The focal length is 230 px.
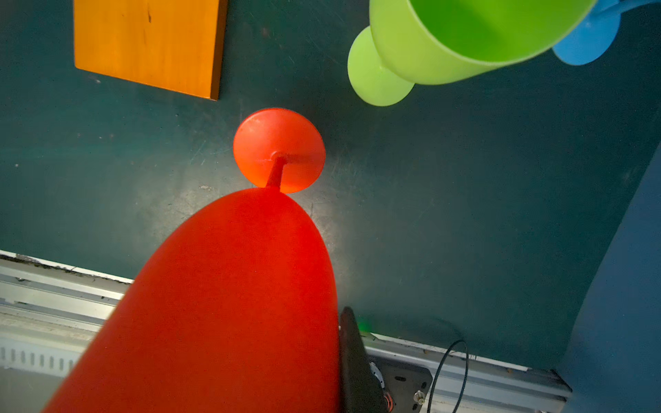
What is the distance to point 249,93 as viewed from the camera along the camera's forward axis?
0.788 ft

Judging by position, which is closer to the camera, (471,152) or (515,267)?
(471,152)

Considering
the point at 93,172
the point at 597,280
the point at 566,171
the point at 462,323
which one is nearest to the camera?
the point at 93,172

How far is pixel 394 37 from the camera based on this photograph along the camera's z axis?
0.346 feet

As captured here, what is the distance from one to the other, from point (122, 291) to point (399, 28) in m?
0.383

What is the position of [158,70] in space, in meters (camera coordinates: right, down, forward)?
(-0.162, -0.103, 0.215)

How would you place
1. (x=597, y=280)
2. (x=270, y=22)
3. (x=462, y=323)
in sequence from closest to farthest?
(x=270, y=22)
(x=462, y=323)
(x=597, y=280)

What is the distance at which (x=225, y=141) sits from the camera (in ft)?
0.816

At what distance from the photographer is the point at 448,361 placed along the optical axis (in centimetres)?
31.9

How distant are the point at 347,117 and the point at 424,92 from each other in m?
0.085

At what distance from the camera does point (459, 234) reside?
0.282m

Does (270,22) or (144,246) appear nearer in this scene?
(270,22)

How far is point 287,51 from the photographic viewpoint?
234 mm

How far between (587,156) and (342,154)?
0.285m

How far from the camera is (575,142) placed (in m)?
0.266

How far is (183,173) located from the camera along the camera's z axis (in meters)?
0.253

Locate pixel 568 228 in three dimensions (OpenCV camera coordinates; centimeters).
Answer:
(29.1, 4.7, 28.7)

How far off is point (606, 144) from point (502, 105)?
138 millimetres

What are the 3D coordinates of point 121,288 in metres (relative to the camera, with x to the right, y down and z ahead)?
(-0.257, 0.114, 0.282)

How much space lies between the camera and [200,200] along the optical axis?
0.854ft

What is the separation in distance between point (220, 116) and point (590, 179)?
429mm

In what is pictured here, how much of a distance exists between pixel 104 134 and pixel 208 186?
113 mm
